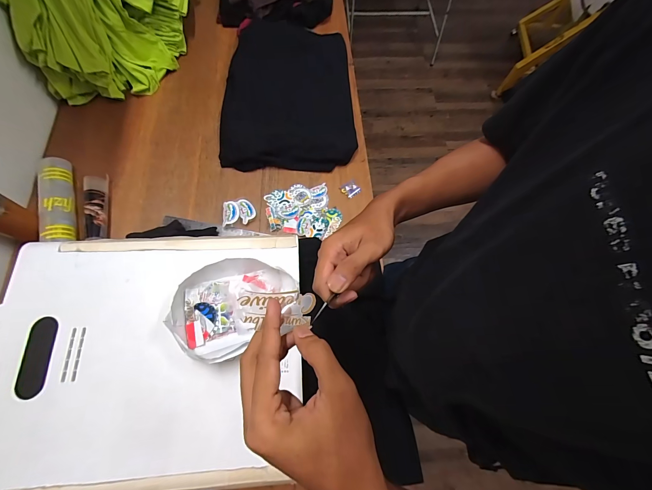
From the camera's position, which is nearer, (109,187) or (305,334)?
(305,334)

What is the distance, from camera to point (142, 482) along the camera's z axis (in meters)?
0.416

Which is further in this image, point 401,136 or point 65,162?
point 401,136

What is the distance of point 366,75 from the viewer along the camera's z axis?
2.022 meters

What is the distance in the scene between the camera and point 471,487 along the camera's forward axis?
3.988ft

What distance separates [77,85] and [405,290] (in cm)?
104.8

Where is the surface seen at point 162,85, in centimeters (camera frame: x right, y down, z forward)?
(-50.0, -48.8, 88.6)

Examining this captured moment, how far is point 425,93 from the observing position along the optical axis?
204.5cm

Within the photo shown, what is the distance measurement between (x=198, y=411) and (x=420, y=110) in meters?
2.128

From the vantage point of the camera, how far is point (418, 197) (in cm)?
37.0

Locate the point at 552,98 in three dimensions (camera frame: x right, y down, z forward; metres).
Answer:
(0.223, -0.144, 0.285)

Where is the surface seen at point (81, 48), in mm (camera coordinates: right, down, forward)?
(-622, -500, 737)

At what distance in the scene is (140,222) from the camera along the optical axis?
0.733 meters

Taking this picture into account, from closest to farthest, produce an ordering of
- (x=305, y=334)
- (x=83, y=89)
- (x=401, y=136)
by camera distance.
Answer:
(x=305, y=334)
(x=83, y=89)
(x=401, y=136)

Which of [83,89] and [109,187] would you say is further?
[83,89]

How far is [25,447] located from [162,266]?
12.18 inches

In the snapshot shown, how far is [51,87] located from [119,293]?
722 millimetres

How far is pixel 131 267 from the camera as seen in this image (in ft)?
1.721

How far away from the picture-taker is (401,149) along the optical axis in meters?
1.851

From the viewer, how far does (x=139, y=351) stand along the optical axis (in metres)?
0.487

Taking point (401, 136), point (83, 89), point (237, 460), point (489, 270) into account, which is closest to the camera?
point (489, 270)

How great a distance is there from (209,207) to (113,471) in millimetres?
544

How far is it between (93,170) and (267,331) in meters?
0.837
